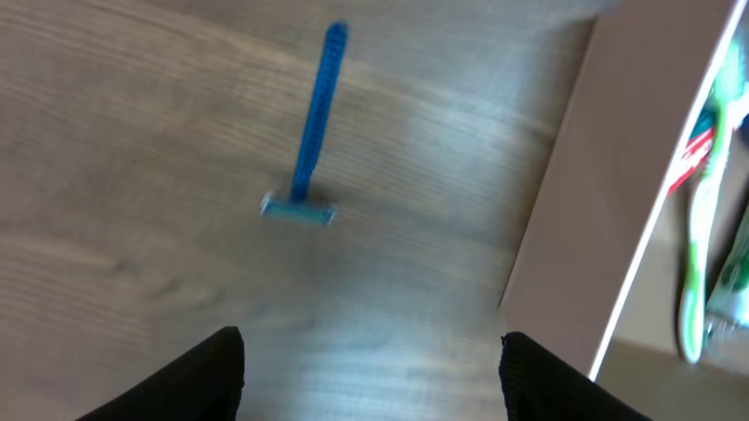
Q: How far do I shift left or right to line up with the toothbrush? Tell me briefly.
A: 17.3 centimetres right to line up with the toothbrush.
Q: How far is the toothbrush in front of your fingers, counting only the direction they point? Tell me briefly.
A: Looks like 12.2 centimetres.
